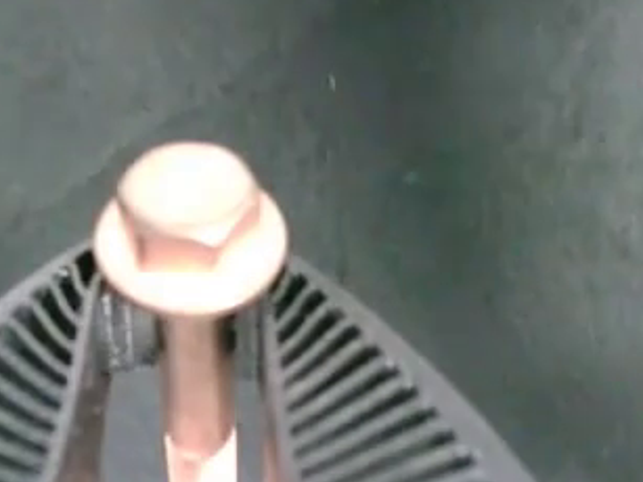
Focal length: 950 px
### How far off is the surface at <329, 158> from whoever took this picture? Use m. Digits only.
0.248

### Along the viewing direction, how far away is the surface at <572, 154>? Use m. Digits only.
0.245

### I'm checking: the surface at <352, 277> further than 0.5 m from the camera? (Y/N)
N

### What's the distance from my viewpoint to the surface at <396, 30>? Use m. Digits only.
0.244

